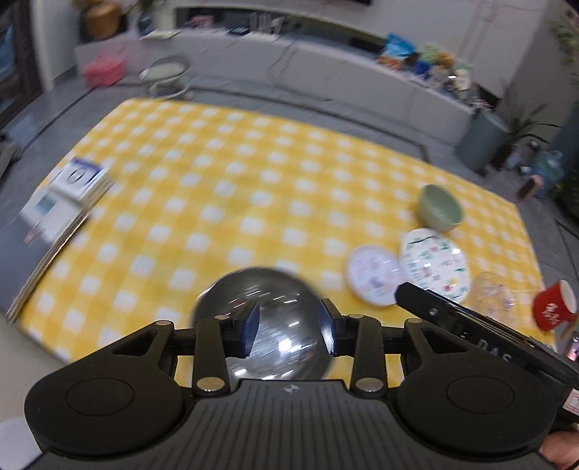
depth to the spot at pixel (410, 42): 130.7 centimetres
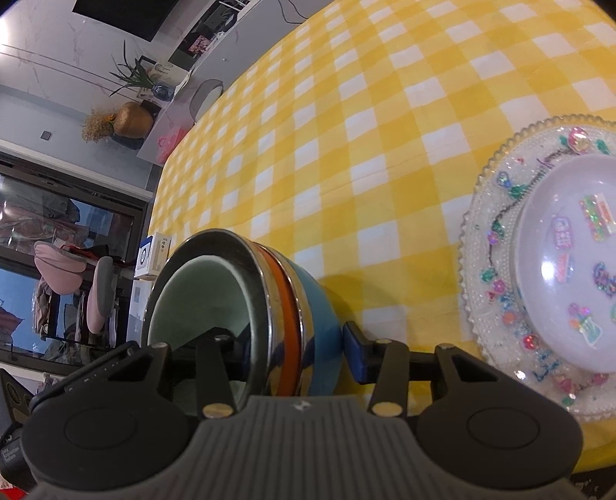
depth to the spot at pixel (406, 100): 18.8 centimetres
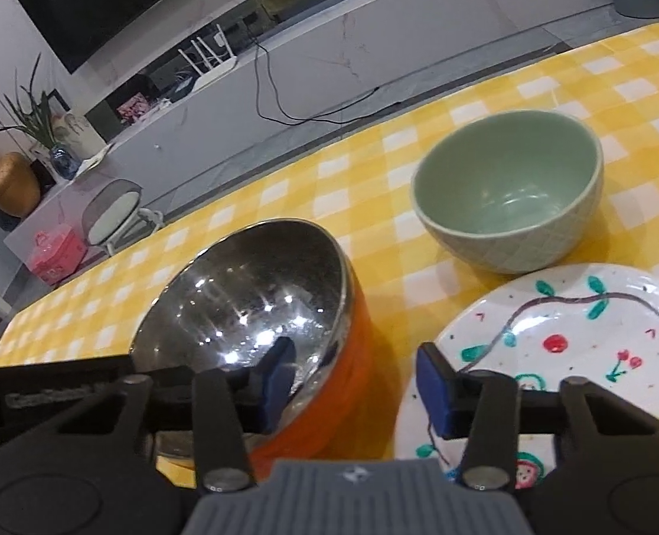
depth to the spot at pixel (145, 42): 157.3 centimetres
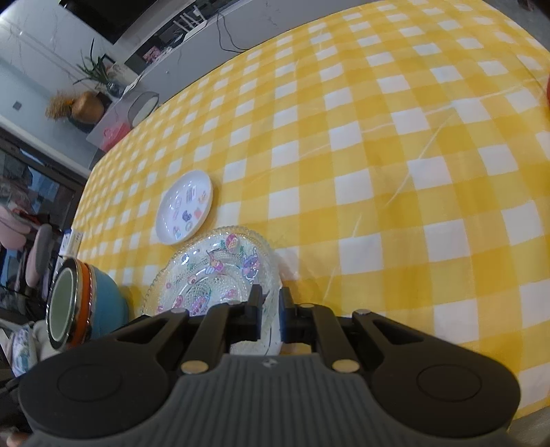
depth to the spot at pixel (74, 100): 169.1 centimetres
